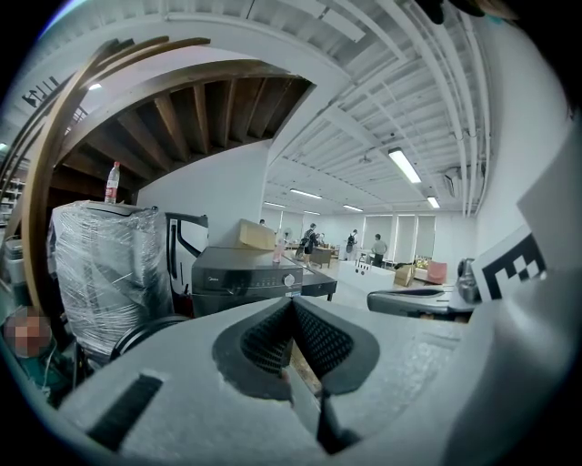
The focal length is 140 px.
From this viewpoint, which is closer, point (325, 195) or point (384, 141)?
point (384, 141)

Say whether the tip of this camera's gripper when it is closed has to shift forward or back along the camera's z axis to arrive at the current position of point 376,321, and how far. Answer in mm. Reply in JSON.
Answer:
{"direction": "back", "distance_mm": 47}

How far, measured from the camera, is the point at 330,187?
4.288 metres

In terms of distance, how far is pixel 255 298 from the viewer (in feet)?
2.124

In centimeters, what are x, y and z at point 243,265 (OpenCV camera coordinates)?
(-25.2, 18.9, 68.4)

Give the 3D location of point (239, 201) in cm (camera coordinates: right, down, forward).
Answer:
(-76.6, -40.7, 194.1)

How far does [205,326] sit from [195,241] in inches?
59.87

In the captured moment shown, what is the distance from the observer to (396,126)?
1120mm

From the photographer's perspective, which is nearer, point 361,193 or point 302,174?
point 302,174

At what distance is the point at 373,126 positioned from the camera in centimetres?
148.6

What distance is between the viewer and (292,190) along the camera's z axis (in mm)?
4316

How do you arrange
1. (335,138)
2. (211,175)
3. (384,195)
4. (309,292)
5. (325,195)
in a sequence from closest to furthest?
(309,292)
(211,175)
(335,138)
(384,195)
(325,195)

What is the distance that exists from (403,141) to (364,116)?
2.477 ft

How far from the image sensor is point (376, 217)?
5.415 m

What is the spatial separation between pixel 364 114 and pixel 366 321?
2141 millimetres

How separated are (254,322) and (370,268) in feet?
12.932

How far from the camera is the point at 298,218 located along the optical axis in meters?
5.574

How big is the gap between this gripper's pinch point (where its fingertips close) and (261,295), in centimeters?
64.4

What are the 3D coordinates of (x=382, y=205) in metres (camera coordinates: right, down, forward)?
(3.657, -0.961, 4.919)

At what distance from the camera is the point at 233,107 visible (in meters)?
1.081

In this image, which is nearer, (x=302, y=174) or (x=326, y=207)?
(x=302, y=174)

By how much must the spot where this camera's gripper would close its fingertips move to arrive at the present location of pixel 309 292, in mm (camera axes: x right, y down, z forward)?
(171, 576, 1173)

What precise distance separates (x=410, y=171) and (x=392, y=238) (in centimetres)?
401.7

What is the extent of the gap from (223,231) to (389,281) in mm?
3896

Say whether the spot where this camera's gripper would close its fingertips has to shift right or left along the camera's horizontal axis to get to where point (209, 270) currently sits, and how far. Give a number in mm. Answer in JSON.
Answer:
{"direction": "left", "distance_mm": 384}

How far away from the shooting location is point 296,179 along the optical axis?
4010 mm

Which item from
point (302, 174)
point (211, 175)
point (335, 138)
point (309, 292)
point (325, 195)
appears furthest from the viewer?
point (325, 195)
